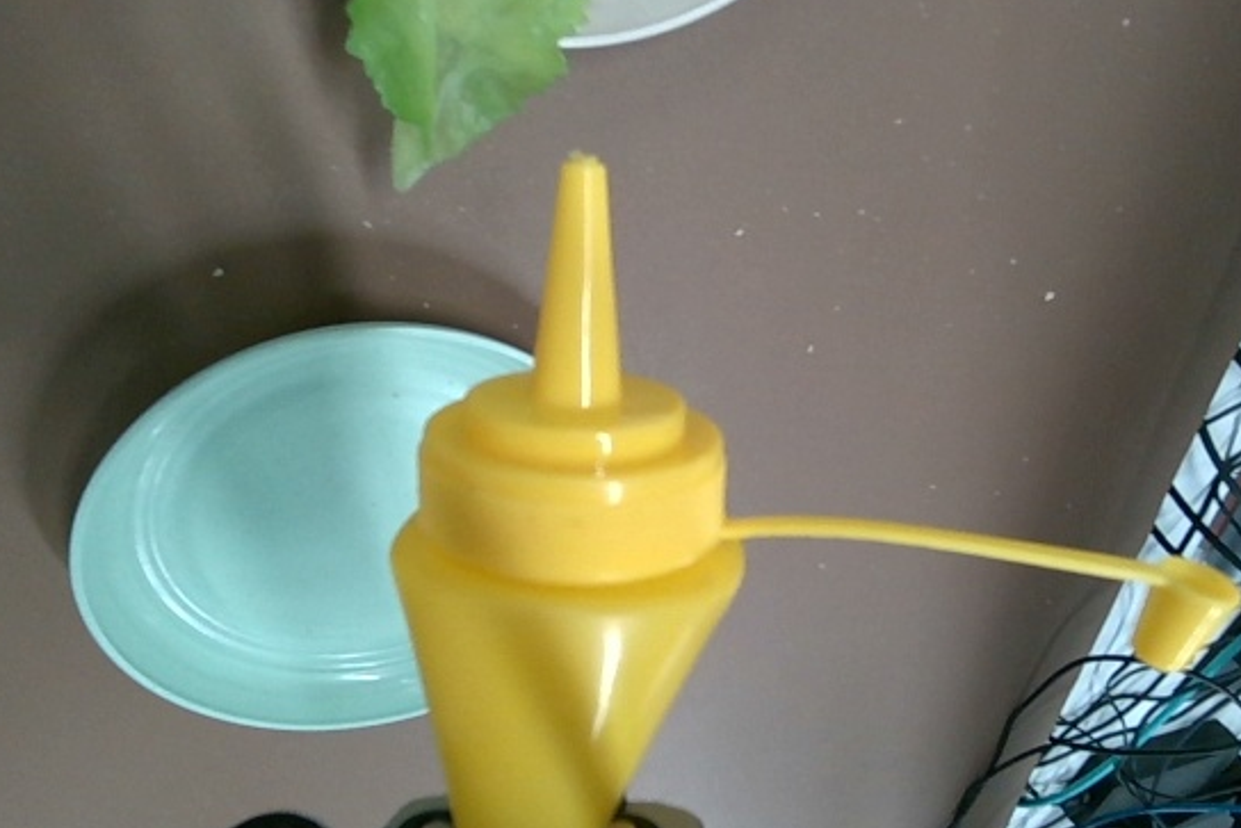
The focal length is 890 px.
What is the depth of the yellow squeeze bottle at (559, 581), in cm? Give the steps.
Real size ≈ 3.8 cm
Edge pixels: (418, 513), (699, 650)
Size in pixels = √((699 − 418)² + (650 − 513)²) = 313 px
Depth = focal length × real size ÷ size in pixels = 890 × 3.8 ÷ 313 = 10.8 cm
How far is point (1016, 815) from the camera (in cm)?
74.6
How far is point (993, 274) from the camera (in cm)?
39.0
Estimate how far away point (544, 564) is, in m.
0.10
